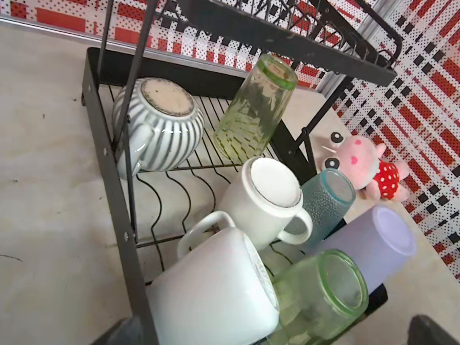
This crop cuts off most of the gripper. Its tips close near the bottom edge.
<question>how far sideways is the tipped white mug at pixel (214,306) from the tool tip
[A] left 4.4 centimeters
[B] right 4.4 centimeters</question>
<answer>A</answer>
<question>How far must you still advance to be level with the tipped white mug at pixel (214,306)?
[A] 17.0 centimeters
[B] 12.0 centimeters
[C] 8.5 centimeters</question>
<answer>C</answer>
